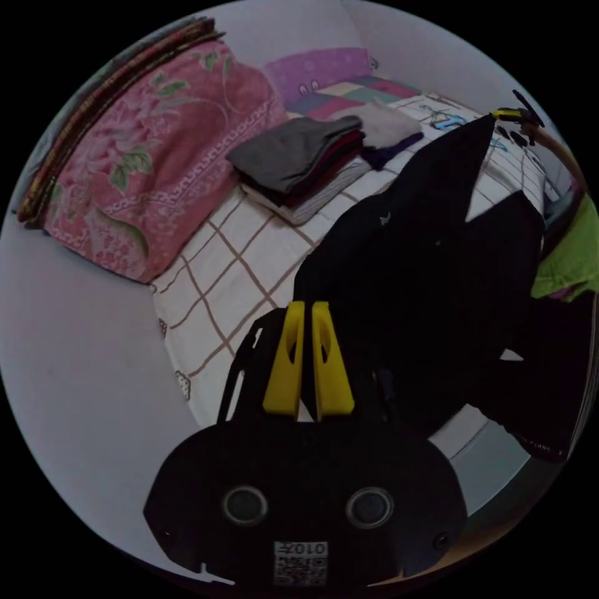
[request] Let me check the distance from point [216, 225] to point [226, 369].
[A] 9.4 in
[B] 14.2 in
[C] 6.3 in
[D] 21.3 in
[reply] [D] 21.3 in
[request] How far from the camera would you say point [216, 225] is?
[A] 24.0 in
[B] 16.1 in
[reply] [A] 24.0 in
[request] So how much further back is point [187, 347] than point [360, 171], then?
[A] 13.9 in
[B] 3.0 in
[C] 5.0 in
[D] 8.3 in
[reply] [B] 3.0 in
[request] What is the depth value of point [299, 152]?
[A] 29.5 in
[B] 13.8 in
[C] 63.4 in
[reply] [B] 13.8 in
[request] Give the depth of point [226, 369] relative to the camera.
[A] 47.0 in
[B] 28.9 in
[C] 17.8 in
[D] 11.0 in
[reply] [C] 17.8 in
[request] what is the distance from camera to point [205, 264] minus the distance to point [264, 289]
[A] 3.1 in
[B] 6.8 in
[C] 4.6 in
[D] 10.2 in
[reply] [C] 4.6 in
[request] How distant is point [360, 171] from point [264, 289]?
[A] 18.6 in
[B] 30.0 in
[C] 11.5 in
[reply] [A] 18.6 in
